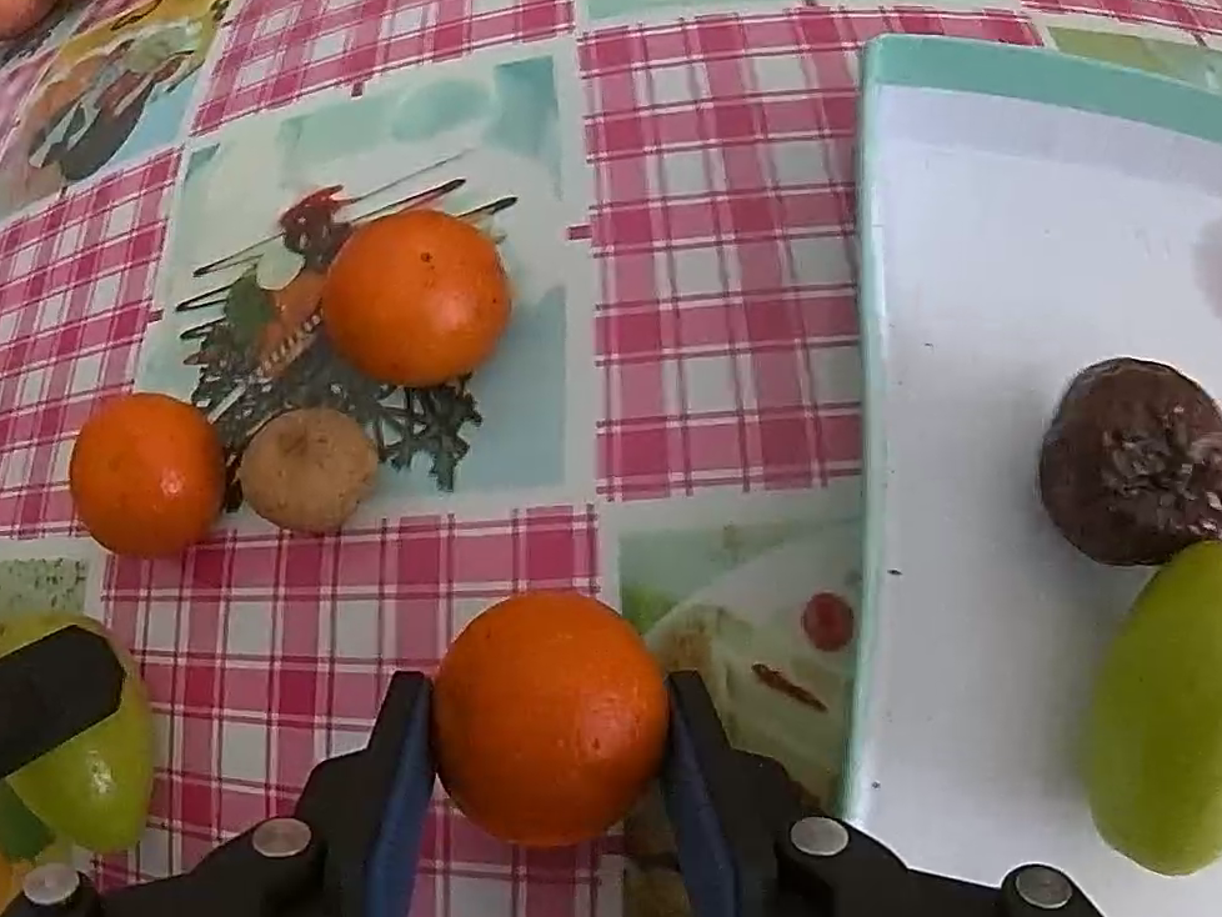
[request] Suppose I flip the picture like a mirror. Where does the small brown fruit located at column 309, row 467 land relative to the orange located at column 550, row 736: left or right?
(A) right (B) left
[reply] (A)
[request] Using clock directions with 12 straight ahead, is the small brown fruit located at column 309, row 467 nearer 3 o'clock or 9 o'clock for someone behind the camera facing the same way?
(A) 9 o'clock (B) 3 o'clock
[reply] (A)
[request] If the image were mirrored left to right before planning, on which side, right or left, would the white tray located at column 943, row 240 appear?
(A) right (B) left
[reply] (B)
